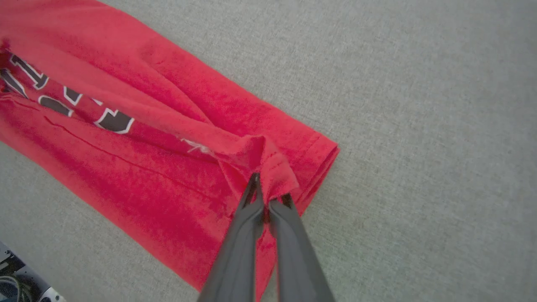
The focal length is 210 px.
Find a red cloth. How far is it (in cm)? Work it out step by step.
Position in the image: (159, 175)
Endpoints: (91, 205), (186, 52)
Span in the image = √((186 − 91)² + (205 − 52)²) = 180 px
Physical span ≈ 13.9 cm
Distance = focal length × physical span ÷ span in the image = 210 × 13.9 ÷ 180 = 16.2 cm
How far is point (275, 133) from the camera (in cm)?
14.5
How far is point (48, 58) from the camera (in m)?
0.170
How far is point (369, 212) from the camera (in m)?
0.138
